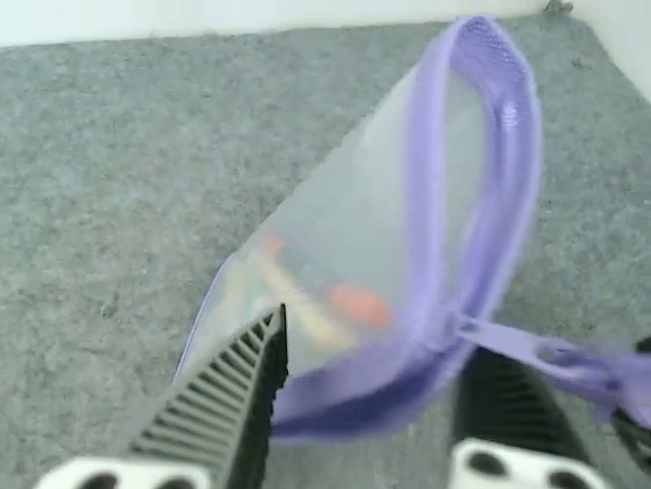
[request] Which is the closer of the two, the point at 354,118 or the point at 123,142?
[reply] point at 123,142
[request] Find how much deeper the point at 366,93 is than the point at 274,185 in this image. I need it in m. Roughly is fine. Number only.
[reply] 0.08
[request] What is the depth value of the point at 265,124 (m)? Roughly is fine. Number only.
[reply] 0.39
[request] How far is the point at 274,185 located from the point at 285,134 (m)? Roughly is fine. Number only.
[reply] 0.06
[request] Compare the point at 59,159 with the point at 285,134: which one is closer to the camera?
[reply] point at 59,159
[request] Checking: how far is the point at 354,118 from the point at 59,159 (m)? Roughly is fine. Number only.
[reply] 0.24
